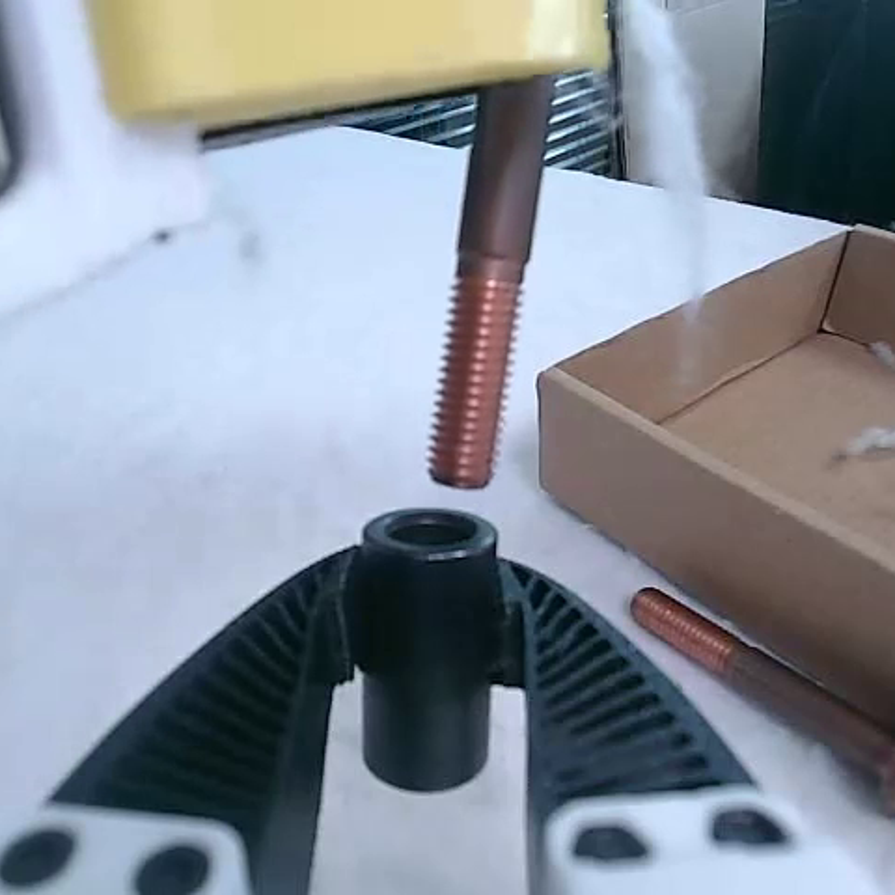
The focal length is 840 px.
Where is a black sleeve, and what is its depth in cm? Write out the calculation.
Pixel: (427, 644)
Edges: (425, 509), (425, 791)
Apparent size = 791 - 509 = 282 px
Real size ≈ 4.3 cm
Depth = focal length * real size / apparent size = 840 * 4.3 / 282 = 12.8 cm
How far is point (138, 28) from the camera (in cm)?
7.6
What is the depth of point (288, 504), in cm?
28.6
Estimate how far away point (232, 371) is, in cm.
35.9
